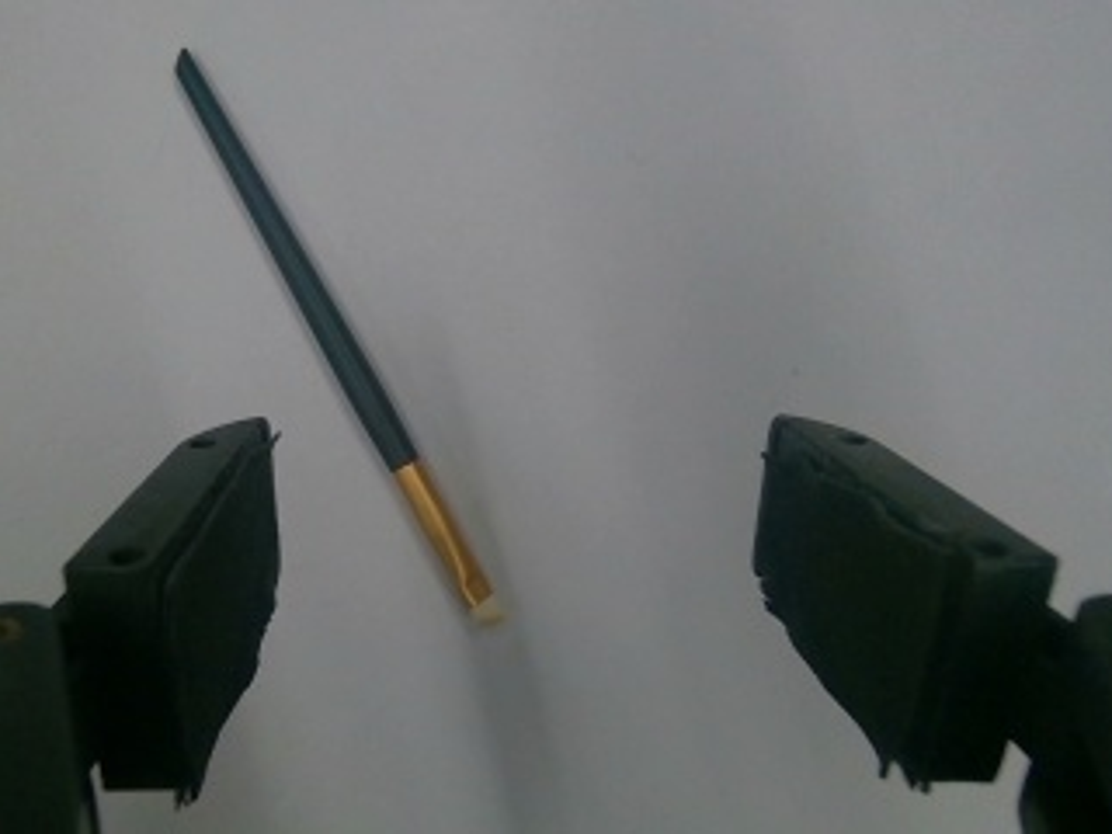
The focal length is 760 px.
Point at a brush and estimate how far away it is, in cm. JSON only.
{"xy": [328, 321], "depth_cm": 17.2}
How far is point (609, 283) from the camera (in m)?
0.180
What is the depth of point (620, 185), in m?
0.181
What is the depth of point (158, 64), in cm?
17.7
